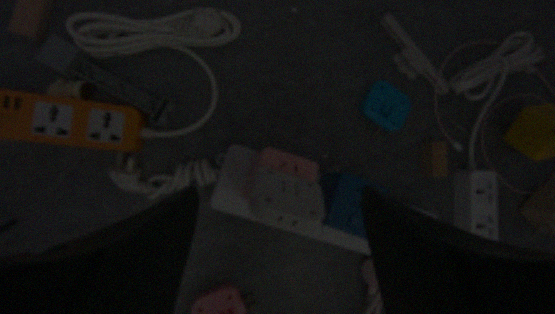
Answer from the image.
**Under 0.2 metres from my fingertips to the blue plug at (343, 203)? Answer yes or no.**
Yes.

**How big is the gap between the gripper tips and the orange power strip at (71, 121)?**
The gap is 0.263 metres.

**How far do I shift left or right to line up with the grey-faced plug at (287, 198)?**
Looks like 0.007 metres right.

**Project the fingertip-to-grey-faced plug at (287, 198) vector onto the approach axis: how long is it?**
Approx. 0.046 metres.

